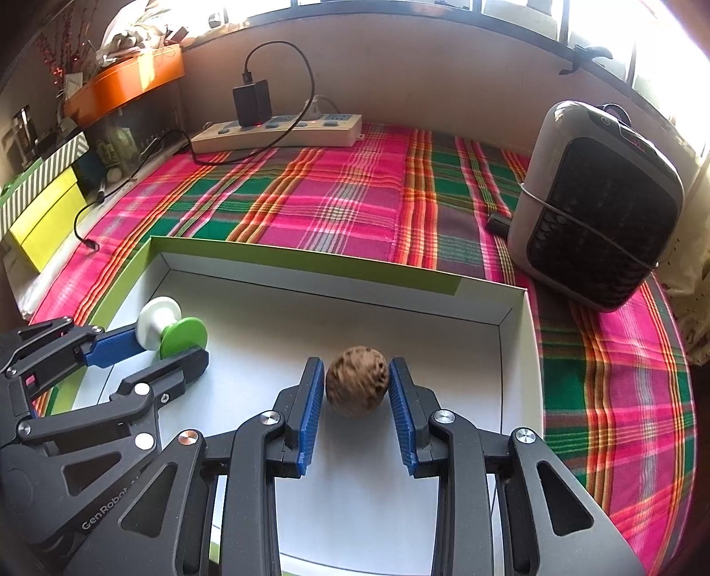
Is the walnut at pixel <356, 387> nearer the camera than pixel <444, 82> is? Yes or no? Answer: yes
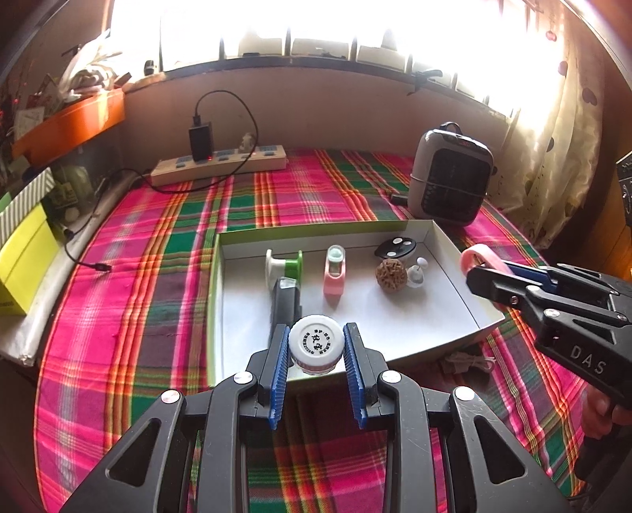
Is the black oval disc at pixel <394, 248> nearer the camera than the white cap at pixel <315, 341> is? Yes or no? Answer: no
